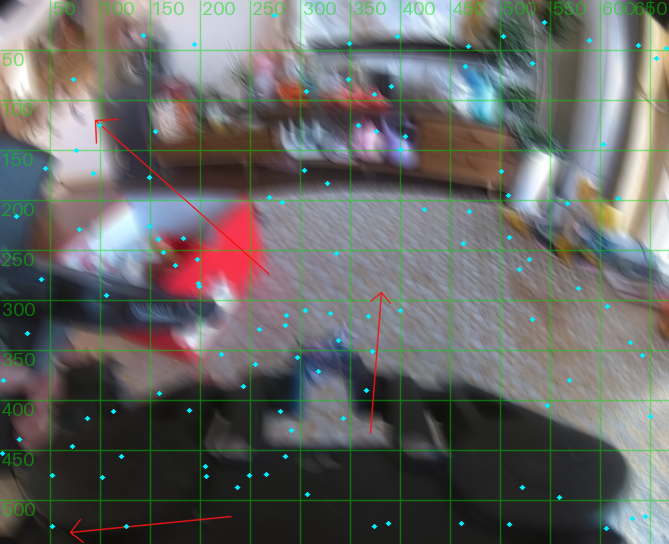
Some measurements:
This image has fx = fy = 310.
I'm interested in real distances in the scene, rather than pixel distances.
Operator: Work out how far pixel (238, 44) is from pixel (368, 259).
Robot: 2.12 metres
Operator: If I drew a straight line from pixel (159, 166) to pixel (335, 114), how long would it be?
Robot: 1.50 metres
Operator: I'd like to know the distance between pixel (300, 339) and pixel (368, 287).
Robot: 0.12 metres
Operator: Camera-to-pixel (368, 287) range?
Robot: 0.42 metres
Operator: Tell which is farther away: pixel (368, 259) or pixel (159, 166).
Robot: pixel (159, 166)
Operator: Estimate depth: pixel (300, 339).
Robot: 0.36 metres
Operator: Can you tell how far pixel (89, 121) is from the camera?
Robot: 2.02 metres
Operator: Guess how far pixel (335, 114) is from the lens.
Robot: 1.74 metres
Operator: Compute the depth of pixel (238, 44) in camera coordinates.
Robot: 1.62 metres
